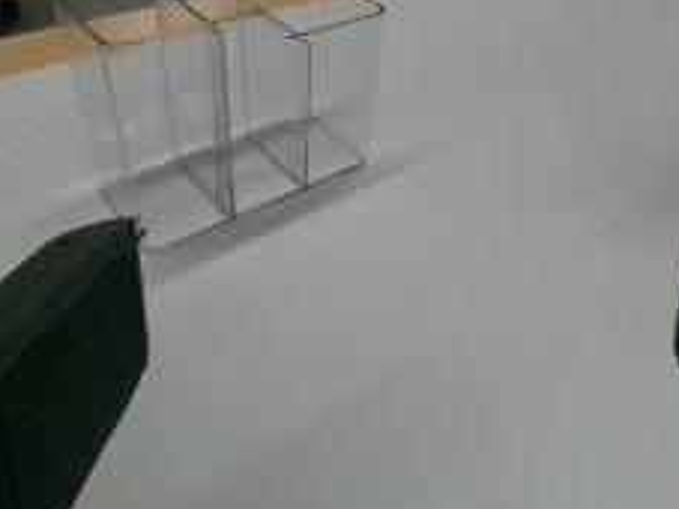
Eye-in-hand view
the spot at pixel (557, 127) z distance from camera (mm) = 380
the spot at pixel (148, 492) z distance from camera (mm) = 210
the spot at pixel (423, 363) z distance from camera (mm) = 252
